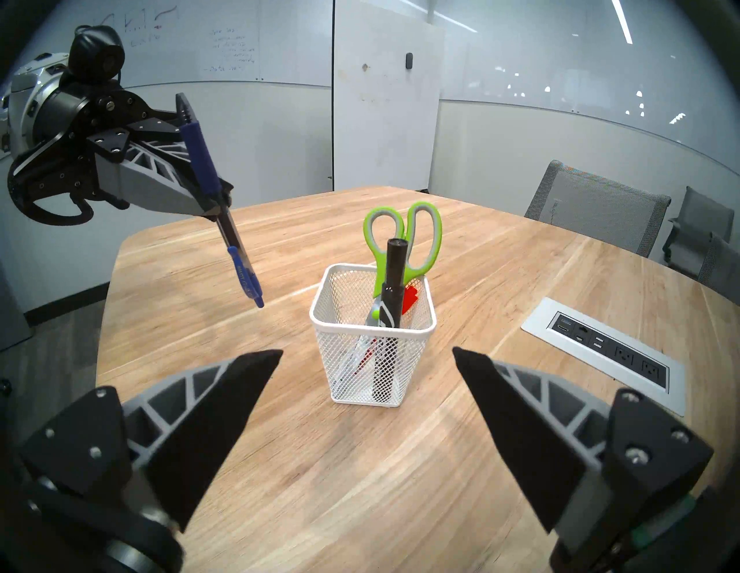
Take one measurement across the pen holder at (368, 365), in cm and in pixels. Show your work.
True size ≈ 8.3 cm
Edges: (315, 330), (427, 340)
Size in pixels = √((427 - 315)² + (340 - 330)²) = 112 px
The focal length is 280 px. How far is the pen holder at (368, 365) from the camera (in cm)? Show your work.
Depth = focal length × true size / size in pixels = 280 × 8.3 / 112 = 20.8 cm
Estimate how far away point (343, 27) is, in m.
1.658
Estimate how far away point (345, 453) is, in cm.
22.4
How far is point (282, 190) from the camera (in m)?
2.120
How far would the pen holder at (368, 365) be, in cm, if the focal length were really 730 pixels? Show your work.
Depth = focal length × true size / size in pixels = 730 × 8.3 / 112 = 54.1 cm
